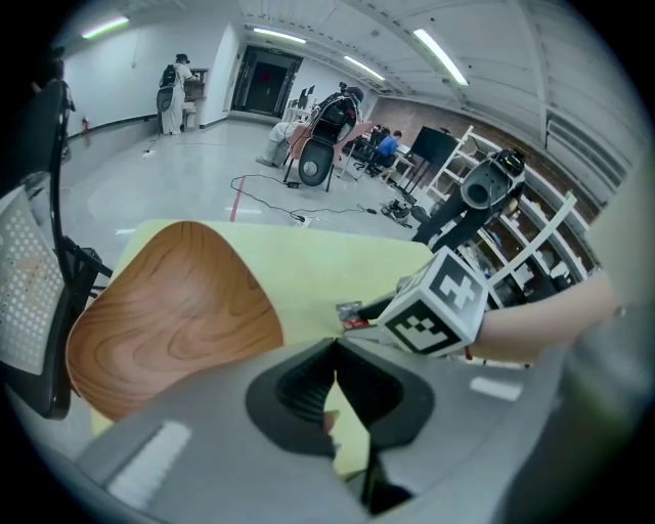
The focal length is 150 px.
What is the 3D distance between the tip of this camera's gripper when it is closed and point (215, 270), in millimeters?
182

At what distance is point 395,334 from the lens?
129 millimetres

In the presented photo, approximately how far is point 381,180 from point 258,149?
271.3cm

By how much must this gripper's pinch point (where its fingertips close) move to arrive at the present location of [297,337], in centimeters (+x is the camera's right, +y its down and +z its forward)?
(-6.1, 5.8, 10.3)

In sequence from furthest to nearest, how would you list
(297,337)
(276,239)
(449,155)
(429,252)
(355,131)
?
(449,155) → (355,131) → (429,252) → (276,239) → (297,337)

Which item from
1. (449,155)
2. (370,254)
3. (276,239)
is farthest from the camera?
(449,155)

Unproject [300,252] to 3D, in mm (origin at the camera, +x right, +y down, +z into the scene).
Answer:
(-70, -22, 327)

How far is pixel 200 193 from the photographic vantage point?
2.958 ft

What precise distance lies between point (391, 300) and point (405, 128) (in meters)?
5.307

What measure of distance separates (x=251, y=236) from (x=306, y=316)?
20.1cm

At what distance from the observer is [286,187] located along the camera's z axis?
1.384 metres

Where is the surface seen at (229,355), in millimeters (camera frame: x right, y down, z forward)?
(-129, 117, 154)

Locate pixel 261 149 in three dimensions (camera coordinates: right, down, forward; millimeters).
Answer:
(-1084, -1711, 1918)

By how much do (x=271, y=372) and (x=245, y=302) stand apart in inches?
5.52

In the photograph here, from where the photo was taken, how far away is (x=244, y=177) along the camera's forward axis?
124.7 cm

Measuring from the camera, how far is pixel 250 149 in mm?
1787

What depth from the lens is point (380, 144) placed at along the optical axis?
2895 millimetres

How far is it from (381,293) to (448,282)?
0.244 meters

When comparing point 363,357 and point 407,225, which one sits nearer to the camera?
point 363,357

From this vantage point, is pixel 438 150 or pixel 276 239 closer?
pixel 276 239

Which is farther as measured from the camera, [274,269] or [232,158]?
[232,158]

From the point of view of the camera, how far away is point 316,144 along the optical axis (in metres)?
1.160

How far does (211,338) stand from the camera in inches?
6.26

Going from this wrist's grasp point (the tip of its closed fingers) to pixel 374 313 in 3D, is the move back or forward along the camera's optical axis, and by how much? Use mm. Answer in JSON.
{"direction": "forward", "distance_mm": 143}

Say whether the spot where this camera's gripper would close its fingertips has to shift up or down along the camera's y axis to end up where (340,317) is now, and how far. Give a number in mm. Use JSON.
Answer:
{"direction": "down", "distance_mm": 44}

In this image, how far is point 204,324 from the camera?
0.162m

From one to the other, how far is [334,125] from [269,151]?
0.851 m
